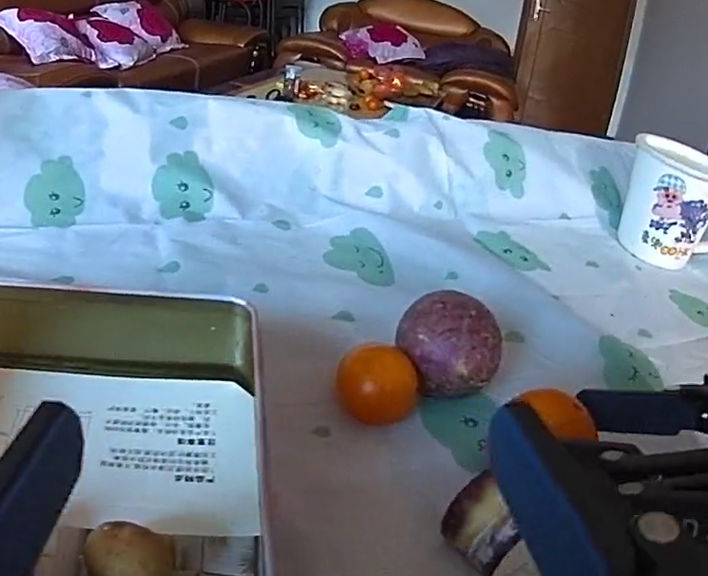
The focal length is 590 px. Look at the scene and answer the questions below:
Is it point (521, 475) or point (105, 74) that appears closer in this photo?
point (521, 475)

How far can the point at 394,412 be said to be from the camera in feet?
0.792

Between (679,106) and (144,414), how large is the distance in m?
3.640

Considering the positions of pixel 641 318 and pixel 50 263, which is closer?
pixel 50 263

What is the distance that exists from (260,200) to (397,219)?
10.1cm

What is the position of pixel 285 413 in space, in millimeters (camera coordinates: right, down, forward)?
(-29, 55, 247)

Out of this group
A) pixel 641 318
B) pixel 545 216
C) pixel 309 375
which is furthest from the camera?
pixel 545 216

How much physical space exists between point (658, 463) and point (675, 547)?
0.317 feet

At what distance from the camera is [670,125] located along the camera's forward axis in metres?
3.125

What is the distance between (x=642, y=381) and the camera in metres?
0.296

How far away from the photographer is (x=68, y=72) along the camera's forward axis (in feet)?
6.454

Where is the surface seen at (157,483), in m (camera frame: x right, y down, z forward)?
(-0.071, 0.073, 0.198)

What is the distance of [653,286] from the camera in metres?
0.430

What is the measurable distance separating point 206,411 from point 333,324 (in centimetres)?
9.7

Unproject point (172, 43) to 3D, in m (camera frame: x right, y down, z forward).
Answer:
(-0.983, -1.354, 2.900)

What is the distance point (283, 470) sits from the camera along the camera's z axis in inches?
8.65

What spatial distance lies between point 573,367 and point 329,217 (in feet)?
0.665

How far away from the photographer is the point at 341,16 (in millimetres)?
3830

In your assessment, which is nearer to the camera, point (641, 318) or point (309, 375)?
point (309, 375)

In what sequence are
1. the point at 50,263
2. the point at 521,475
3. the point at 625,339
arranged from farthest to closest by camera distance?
the point at 625,339
the point at 50,263
the point at 521,475

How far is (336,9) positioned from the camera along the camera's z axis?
152.22 inches

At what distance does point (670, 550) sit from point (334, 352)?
226mm

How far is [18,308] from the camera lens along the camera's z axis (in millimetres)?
216
